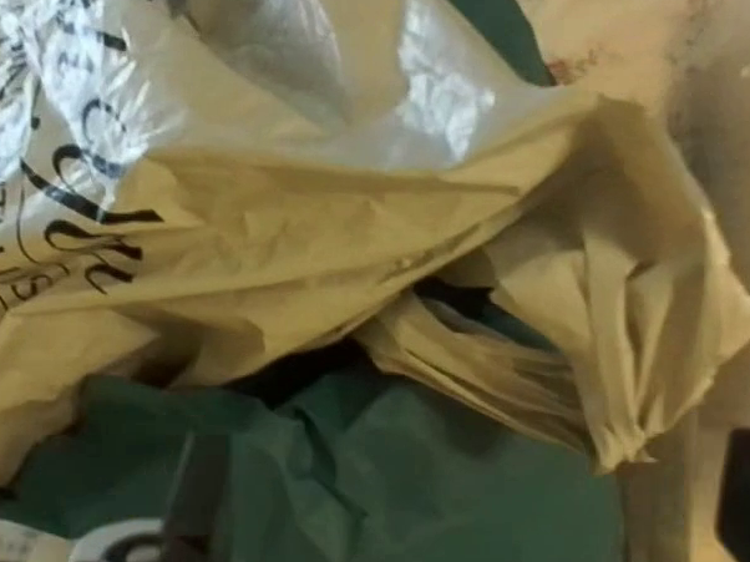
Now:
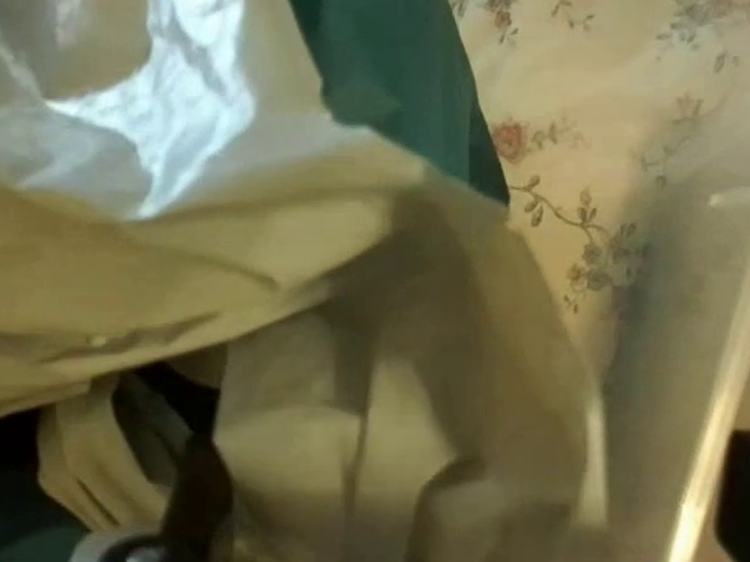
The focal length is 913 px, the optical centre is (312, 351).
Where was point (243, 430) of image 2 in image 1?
[516, 275]
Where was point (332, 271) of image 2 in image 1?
[549, 176]
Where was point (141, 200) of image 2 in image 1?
[448, 158]
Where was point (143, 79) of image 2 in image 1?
[416, 97]
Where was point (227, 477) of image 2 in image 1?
[515, 305]
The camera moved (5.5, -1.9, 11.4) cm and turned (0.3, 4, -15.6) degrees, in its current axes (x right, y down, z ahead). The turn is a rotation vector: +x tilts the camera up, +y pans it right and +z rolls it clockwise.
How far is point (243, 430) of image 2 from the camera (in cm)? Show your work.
Same point in image 1: (516, 275)
Lens distortion: small
With the camera's turn undone = (516, 275) rotated by (-0.3, -4, 15.6) degrees = (463, 329)
Shift in x = 463 - 243 = 220 px
Pixels from centre = 463 - 312 = 151 px
Depth = (focal length * move right - pixels from centre * move ahead) / shift = (913 * 5.5 - 151 * 11.4) / 220 = (5021.5 - 1721.4) / 220 = 3300.1 / 220 = 15.0 cm
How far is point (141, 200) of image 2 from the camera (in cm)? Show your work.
Same point in image 1: (448, 158)
Lens distortion: small
With the camera's turn undone = (448, 158) rotated by (-0.3, -4, 15.6) degrees = (430, 199)
Shift in x = 430 - 141 = 289 px
Pixels from centre = 430 - 312 = 118 px
Depth = (focal length * move right - pixels from centre * move ahead) / shift = (913 * 5.5 - 118 * 11.4) / 289 = (5021.5 - 1345.2) / 289 = 3676.3 / 289 = 12.7 cm
